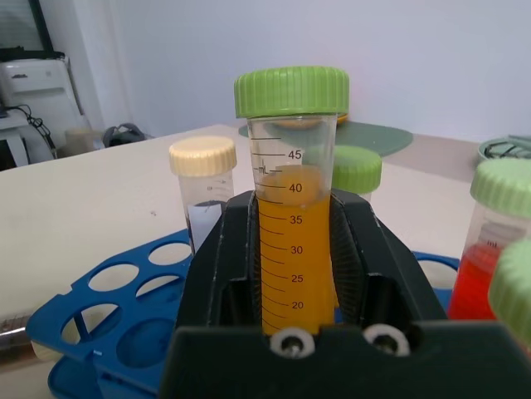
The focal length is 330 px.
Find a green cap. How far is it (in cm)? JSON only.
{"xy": [292, 91], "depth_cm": 7.8}
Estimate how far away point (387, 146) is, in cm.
52.1
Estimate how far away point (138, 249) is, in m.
0.203
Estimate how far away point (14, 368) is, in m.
0.176
